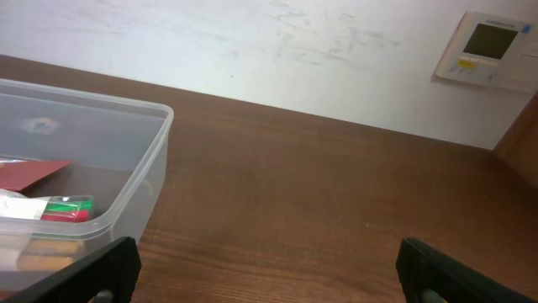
| forward gap from the gripper tips along the gripper's axis to the container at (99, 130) | 23.1 centimeters |
| depth to the white label at (18, 207) | 22.8 centimeters |
| side offset from the fingertips to the container | 20.1 centimeters to the left |
| left or right from the fingertips to the white label at (18, 207) | left |
